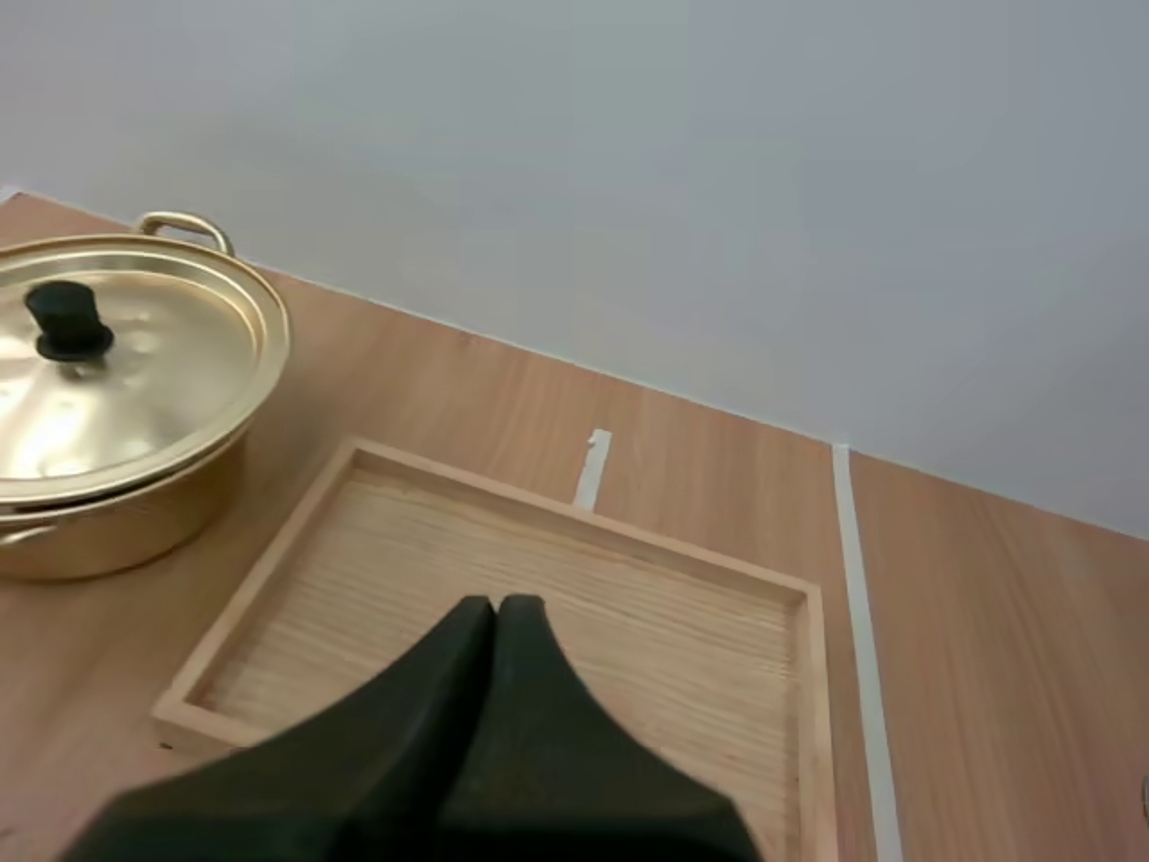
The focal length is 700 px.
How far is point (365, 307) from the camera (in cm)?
48.5
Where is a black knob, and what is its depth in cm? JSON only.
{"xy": [74, 336], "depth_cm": 28.3}
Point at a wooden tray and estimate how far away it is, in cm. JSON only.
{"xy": [701, 645], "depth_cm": 33.8}
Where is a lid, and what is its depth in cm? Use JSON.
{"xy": [146, 342], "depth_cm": 30.5}
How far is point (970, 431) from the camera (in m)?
0.461
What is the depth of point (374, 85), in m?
0.393
